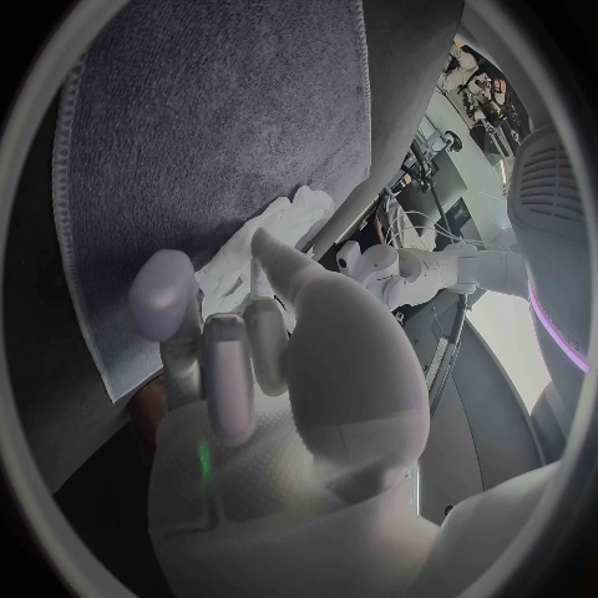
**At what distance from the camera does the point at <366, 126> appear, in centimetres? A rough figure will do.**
12 centimetres

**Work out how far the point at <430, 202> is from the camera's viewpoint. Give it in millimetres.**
869 millimetres

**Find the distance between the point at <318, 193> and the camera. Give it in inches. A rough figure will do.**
7 inches

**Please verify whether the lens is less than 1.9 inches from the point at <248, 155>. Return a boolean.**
false

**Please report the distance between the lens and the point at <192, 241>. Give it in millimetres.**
87 millimetres

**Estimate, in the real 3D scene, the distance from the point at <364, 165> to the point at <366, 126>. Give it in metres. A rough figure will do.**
0.09 metres

